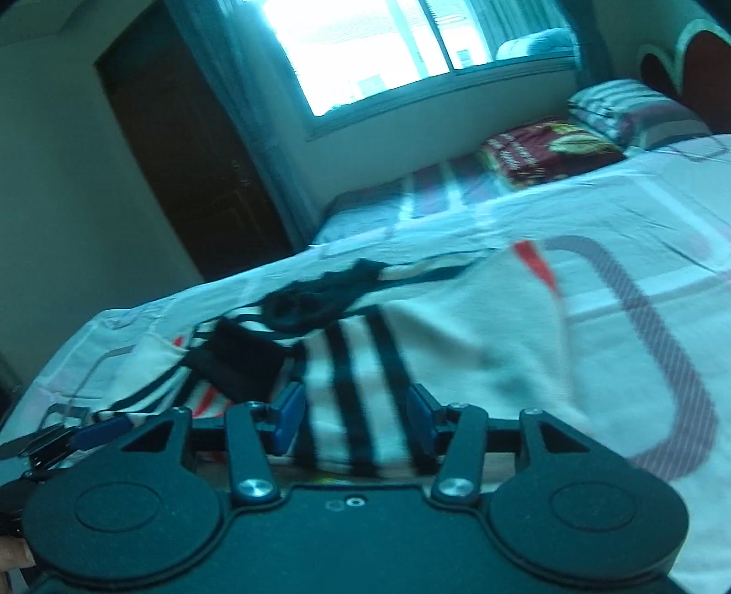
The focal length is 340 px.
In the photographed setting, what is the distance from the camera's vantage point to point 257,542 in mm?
43

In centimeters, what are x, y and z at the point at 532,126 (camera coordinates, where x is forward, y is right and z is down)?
(119.0, 77.2, -81.4)

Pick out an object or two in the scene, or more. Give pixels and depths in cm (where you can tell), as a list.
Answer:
- bed sheet [639,256]: 22.0 cm
- red blanket [548,150]: 97.6 cm
- dark door [192,150]: 182.0 cm
- white knit sweater [466,347]: 22.3 cm
- black collar [320,297]: 36.0 cm
- window [366,50]

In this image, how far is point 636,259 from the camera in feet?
0.720

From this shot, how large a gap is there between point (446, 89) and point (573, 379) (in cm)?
180.4

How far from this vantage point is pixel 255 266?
2268mm

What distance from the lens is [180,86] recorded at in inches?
61.12

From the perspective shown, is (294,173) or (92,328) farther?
(294,173)

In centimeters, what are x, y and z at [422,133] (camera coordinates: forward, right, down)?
(161.2, 34.5, -94.7)

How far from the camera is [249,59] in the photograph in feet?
4.572

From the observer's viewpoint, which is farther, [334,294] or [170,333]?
[170,333]

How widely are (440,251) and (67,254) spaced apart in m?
2.162

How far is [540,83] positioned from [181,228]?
8.209 ft

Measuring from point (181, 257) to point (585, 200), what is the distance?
8.389 feet

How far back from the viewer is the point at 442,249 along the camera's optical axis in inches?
14.28

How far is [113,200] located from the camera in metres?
1.782

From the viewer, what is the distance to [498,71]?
135.4 cm

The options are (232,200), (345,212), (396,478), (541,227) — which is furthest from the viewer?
(232,200)
